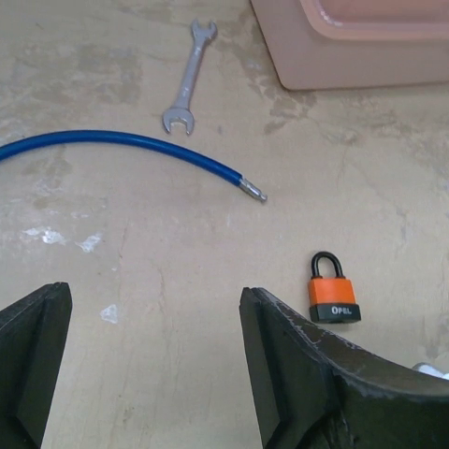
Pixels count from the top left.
Prompt: Pulling a string tight with the steel wrench seen at (177, 114) as the anchor and the blue hose seen at (50, 139) as the far end, which way does it stretch in the image, right or left?
A. right B. left
Response: B. left

Prompt: Does the padlock seen at (334, 309) come after or before the image centre in a right-to-left scan?
A. after B. before
Response: B. before

Prompt: Which direction word would guide someone correctly about where the steel wrench seen at (177, 114) is relative to the padlock seen at (334, 309), left or right?
A. left B. right
Response: A. left

Prompt: Compared with the blue hose seen at (50, 139), does the padlock seen at (334, 309) have more room between it and the photo's top edge?
A. yes B. no
Response: A. yes

